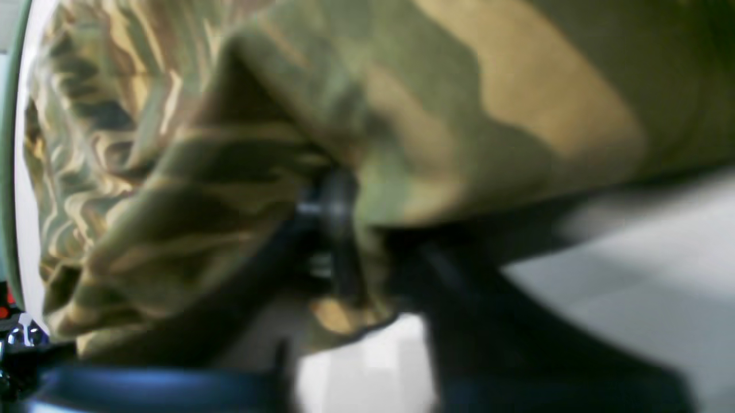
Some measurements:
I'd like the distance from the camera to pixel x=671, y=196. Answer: 7.2 centimeters
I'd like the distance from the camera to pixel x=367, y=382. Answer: 12.6 centimeters
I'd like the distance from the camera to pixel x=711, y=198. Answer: 6.9 centimeters
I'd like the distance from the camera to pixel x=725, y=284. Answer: 7.1 centimeters
